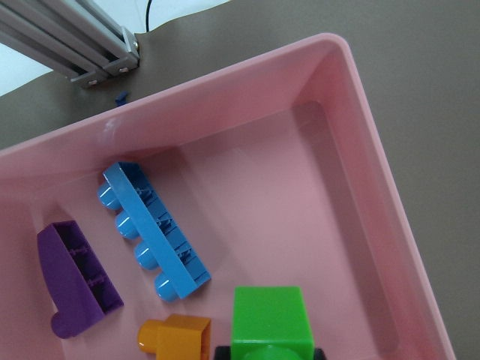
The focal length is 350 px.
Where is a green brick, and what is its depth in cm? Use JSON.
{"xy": [271, 329], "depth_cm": 14.0}
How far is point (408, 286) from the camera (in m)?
0.218
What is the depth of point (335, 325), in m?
0.292
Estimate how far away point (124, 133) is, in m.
0.262
